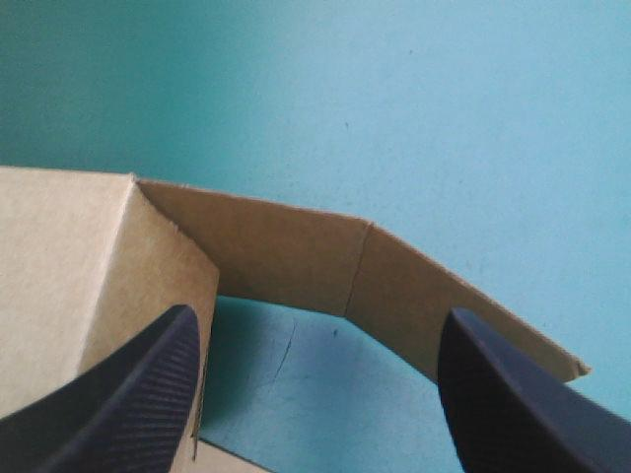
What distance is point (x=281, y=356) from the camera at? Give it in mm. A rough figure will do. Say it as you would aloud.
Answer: Three hundred seventy-two millimetres.
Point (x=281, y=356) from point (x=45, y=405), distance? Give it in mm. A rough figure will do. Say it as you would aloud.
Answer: Three hundred seven millimetres.
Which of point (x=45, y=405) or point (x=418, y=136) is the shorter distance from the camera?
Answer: Point (x=45, y=405).
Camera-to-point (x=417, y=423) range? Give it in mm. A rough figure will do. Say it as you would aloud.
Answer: Three hundred fifty-eight millimetres.
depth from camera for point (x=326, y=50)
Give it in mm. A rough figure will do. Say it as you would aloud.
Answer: Four hundred thirty-five millimetres.
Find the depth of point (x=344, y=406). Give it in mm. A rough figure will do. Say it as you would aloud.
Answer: Three hundred sixty-two millimetres.
